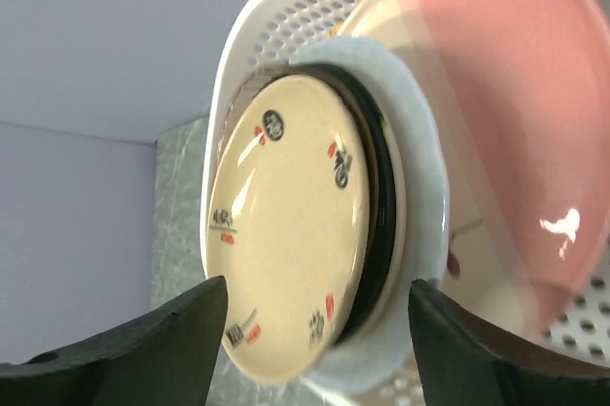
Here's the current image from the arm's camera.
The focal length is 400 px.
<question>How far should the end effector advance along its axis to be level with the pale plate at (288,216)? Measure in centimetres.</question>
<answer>Measured along the approach axis, the fingertips are short of the pale plate at (288,216) by 6.1 cm.</answer>
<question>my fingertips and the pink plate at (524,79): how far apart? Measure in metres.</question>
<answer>The pink plate at (524,79) lies roughly 0.116 m from the fingertips.</answer>
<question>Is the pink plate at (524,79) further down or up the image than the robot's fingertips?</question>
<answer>The pink plate at (524,79) is further up in the image.</answer>
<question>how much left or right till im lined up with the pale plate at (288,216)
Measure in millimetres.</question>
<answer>Laterally, the pale plate at (288,216) lies away from the gripper tips by 16 mm to the left.</answer>
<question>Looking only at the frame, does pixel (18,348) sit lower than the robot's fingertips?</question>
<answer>Yes.</answer>
